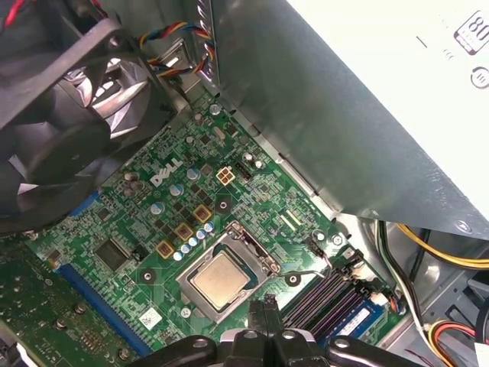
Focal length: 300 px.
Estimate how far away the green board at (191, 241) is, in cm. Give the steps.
Actual size ≈ 16.0 cm
Edge pixels: (113, 308), (280, 166)
Size in pixels = √((280 − 113)² + (308 − 166)²) = 219 px
Distance from the camera = focal length × actual size ÷ size in pixels = 300 × 16.0 ÷ 219 = 21.9 cm
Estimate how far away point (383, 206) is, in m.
0.143
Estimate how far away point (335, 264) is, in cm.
22.5
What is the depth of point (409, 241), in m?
0.240
